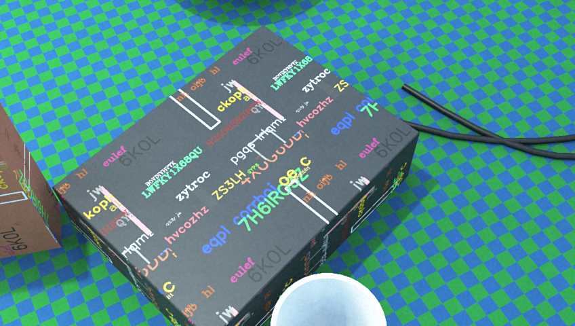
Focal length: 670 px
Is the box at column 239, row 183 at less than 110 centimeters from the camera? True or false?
true
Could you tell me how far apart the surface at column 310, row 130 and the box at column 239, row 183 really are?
7 centimeters
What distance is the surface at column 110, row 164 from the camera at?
48 centimeters
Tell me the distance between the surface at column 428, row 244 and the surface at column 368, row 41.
22 centimeters
